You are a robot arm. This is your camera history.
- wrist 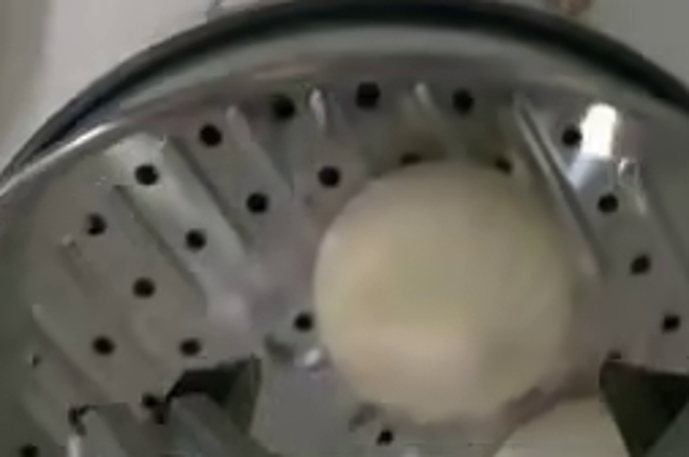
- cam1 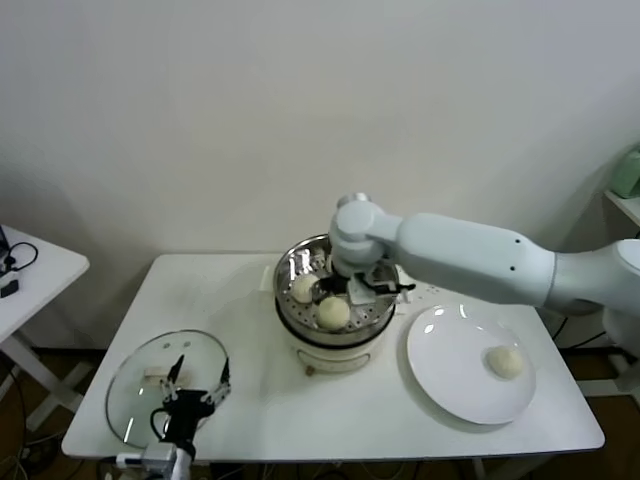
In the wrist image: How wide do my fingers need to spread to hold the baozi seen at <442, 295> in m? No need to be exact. 0.07 metres
